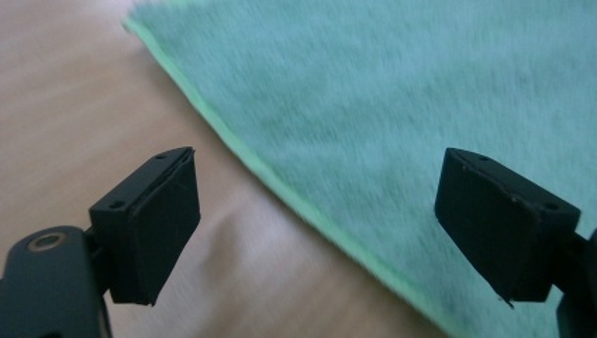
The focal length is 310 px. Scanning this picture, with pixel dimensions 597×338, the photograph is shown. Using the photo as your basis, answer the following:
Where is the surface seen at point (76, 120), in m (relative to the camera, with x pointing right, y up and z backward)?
(-0.106, 0.023, -0.145)

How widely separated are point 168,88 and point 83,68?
0.049 meters

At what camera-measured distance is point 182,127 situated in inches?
5.68

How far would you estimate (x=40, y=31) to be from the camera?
0.171m

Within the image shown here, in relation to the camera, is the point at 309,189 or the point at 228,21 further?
the point at 228,21

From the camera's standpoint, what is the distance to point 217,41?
0.161 m

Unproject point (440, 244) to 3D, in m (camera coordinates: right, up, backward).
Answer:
(0.049, -0.026, -0.106)

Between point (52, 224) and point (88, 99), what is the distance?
0.210ft

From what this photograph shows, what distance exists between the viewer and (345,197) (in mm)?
117

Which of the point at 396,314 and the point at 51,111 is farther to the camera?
the point at 51,111

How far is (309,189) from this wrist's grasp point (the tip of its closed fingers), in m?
0.011

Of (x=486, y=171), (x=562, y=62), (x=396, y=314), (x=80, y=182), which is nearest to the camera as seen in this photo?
(x=486, y=171)

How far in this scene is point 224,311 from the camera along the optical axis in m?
0.109

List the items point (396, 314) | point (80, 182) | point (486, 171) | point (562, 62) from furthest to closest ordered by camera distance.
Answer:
point (562, 62), point (80, 182), point (396, 314), point (486, 171)

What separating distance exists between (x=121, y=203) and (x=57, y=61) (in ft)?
0.473

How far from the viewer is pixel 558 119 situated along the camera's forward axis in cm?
14.6

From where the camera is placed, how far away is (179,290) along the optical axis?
0.112m

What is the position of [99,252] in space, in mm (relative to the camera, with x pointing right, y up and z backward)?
(-43, -18, -66)

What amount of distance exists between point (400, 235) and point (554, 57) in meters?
0.146

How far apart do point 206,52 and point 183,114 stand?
0.037 metres

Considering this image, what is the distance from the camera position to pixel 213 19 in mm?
166

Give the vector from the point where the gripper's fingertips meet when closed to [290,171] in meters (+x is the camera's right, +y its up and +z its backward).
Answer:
(-0.013, 0.001, -0.012)

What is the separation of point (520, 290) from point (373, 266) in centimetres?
4.8

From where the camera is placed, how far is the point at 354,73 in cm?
15.5

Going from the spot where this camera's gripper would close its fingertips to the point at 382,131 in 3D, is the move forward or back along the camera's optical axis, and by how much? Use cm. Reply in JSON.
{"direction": "forward", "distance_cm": 2.5}

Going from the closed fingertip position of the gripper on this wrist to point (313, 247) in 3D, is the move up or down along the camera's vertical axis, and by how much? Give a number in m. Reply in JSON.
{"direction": "down", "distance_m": 0.029}

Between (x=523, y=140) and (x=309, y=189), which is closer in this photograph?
(x=309, y=189)
